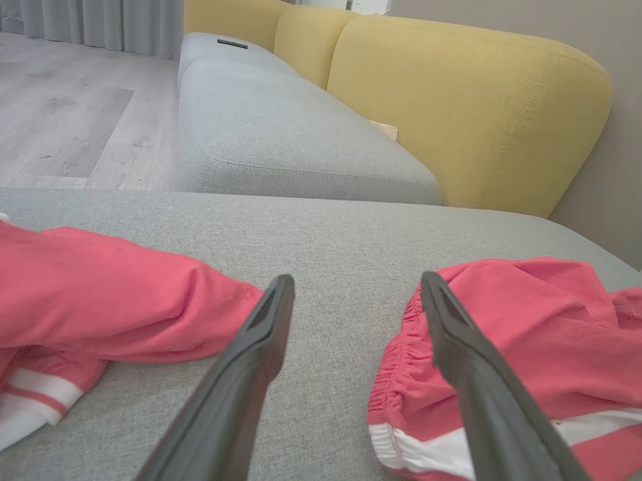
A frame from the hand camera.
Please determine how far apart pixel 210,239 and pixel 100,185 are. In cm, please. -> 97.9 centimetres
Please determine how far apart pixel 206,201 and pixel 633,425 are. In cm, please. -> 42.1 centimetres
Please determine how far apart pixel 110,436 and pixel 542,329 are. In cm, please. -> 24.9 centimetres
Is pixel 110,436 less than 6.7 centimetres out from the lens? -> no
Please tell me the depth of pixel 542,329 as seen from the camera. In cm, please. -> 19.7 centimetres
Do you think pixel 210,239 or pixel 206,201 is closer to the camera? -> pixel 210,239
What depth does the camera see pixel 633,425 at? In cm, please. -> 19.0 centimetres
